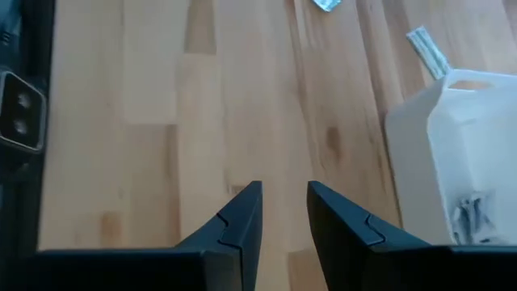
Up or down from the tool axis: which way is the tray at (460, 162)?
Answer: The gripper should go down.
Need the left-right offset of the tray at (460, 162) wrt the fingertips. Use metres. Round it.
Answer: Estimate: 0.24 metres to the right.
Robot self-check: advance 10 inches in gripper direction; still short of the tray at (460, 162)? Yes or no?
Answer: no
